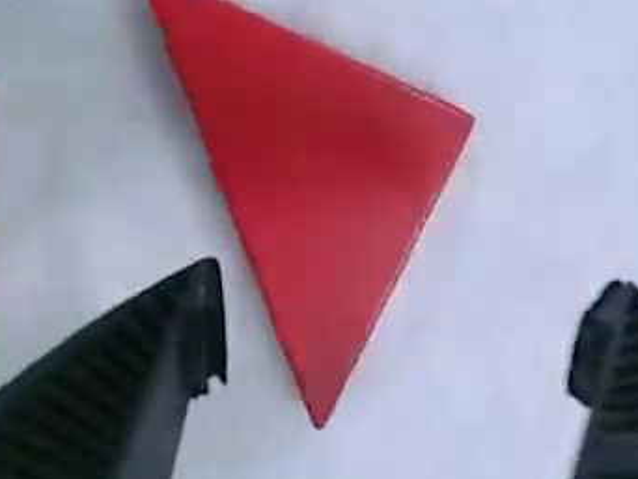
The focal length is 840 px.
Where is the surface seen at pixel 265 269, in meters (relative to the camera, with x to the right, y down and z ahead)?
(-0.010, 0.006, 0.165)

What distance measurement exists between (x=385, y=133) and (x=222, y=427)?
0.226ft

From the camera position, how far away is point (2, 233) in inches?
6.32

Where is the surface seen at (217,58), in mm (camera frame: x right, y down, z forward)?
(-19, -34, 154)

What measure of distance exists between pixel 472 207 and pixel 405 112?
2.5cm

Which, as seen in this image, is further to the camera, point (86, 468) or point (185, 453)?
point (185, 453)

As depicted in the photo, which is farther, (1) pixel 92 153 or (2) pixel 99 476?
(1) pixel 92 153

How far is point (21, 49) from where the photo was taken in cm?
15.4

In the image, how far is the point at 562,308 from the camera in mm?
175

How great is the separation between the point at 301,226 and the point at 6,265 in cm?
5.8

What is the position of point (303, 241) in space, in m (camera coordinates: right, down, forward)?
(-0.003, 0.000, 0.164)

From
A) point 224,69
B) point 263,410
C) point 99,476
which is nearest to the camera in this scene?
point 99,476

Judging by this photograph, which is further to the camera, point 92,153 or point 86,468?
point 92,153

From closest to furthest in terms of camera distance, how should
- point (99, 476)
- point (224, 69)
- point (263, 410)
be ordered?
point (99, 476)
point (224, 69)
point (263, 410)

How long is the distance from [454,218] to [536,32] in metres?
0.04

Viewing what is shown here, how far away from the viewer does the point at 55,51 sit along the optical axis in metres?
0.15

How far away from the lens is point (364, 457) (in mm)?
179

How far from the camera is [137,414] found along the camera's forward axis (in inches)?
3.84

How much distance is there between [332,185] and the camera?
16.1 cm

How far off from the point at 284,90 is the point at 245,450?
7.5cm

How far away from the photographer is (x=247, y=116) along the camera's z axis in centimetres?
15.7

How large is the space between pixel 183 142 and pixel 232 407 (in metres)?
0.06

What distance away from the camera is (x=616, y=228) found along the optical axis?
0.17 m
